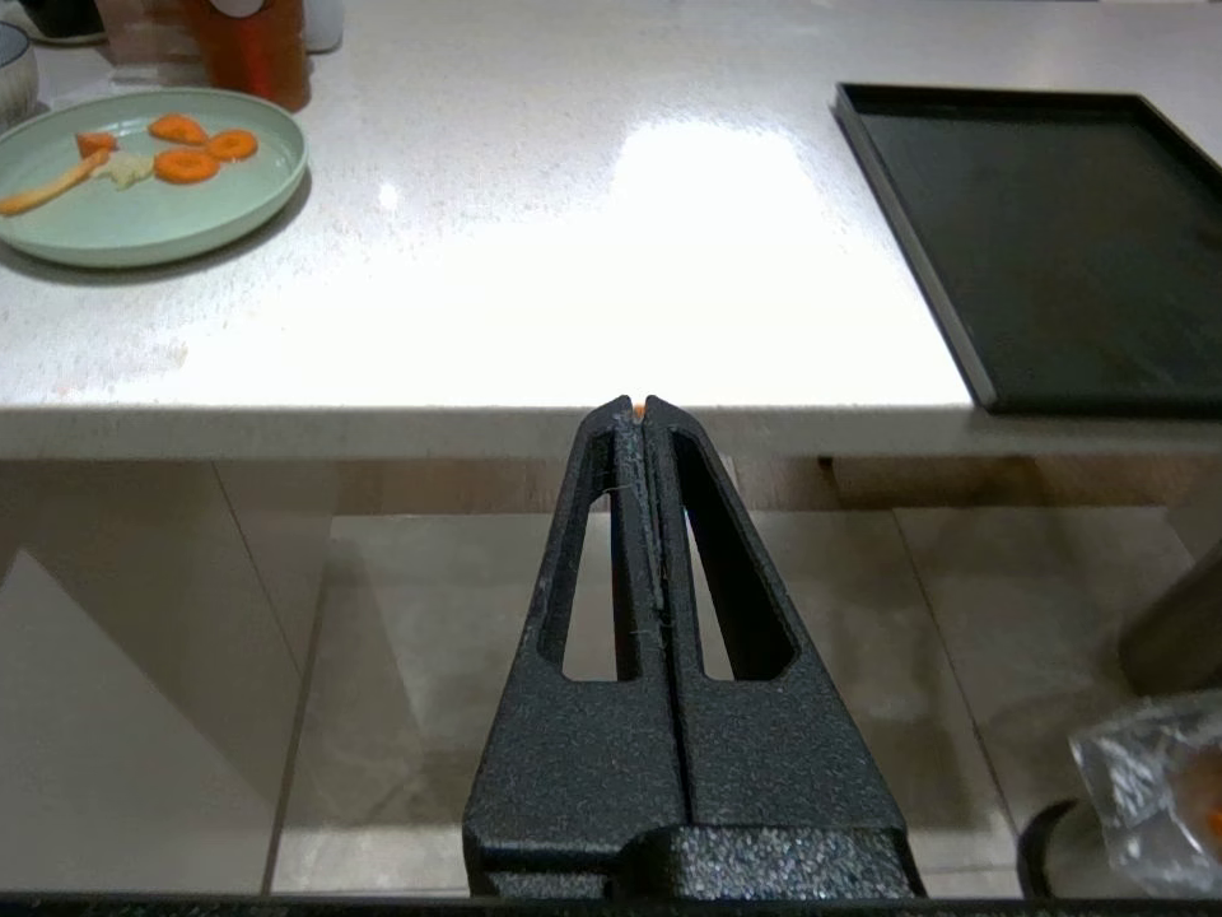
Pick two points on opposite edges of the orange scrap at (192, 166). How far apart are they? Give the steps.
Actual size: about 3.9 cm
Endpoints: (154, 166), (219, 166)
Apparent size = 219 - 154 = 65 px
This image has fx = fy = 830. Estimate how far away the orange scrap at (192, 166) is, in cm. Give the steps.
Distance = focal length * actual size / apparent size = 830 * 3.9 / 65 = 49.8 cm
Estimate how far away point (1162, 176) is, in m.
0.58
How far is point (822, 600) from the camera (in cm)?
136.6
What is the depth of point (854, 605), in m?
1.36
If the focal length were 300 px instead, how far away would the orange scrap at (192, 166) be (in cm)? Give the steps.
Distance = focal length * actual size / apparent size = 300 * 3.9 / 65 = 18.0 cm
